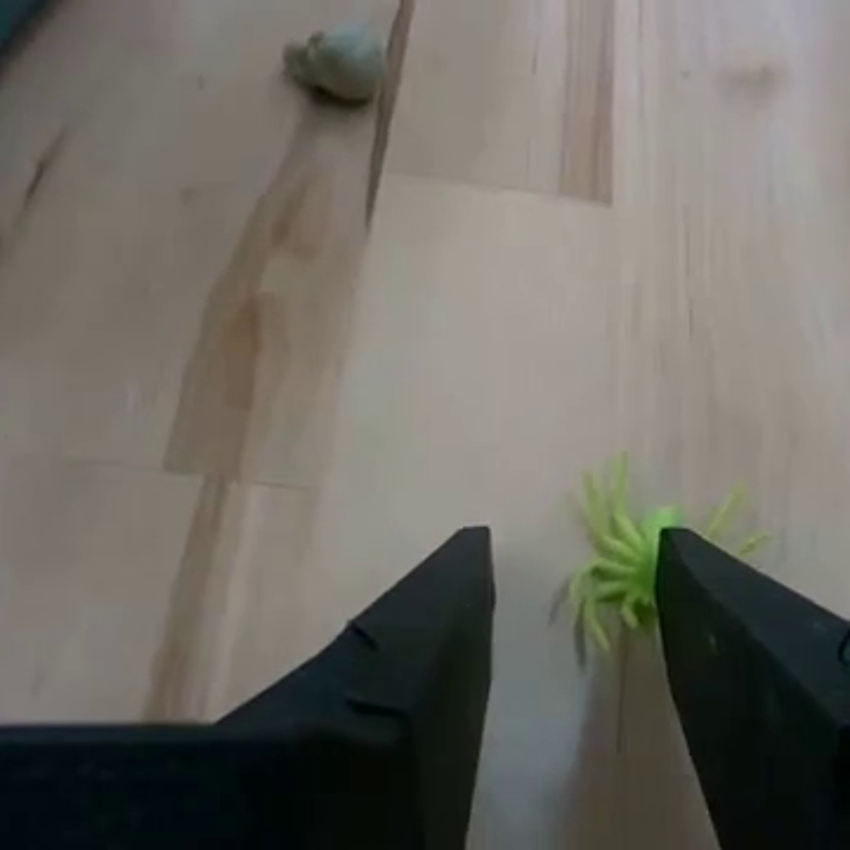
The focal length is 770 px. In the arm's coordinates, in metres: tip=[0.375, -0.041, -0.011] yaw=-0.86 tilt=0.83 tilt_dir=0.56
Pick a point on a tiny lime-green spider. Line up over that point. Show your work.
Tiny lime-green spider: at (624, 560)
Where the gripper would land: (578, 565)
Gap right in the picture ≈ 0.007 m
Gap up in the picture ≈ 0.001 m
Picture right, in the arm's axes = (cos(yaw), sin(yaw)) = (cos(-0.86), sin(-0.86)) = (0.652, -0.758)
Picture up, in the arm's axes = (-sin(yaw), cos(yaw)) = (0.758, 0.652)
Move = gap right × picture right + gap up × picture up = 0.007 × (0.652, -0.758) + 0.001 × (0.758, 0.652) = (0.005, -0.005) m
Goal = tip + move = (0.375, -0.041) + (0.005, -0.005) = (0.380, -0.046) m
Length of the move = √(0.005² + (-0.005)²) = 0.007 m
Lined up before moving (within 0.02 m)? 0.007 < 0.02, so yes
